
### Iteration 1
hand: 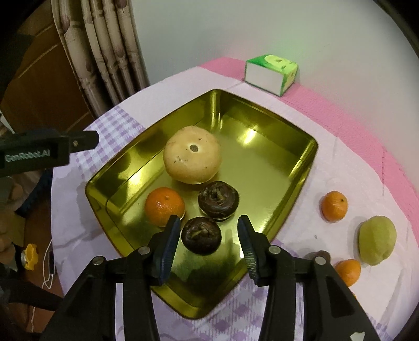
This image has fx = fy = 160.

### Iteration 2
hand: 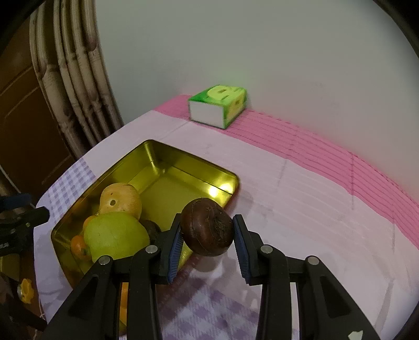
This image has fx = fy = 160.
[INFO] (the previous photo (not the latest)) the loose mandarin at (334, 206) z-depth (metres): 0.148
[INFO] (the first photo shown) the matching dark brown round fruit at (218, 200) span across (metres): 0.040
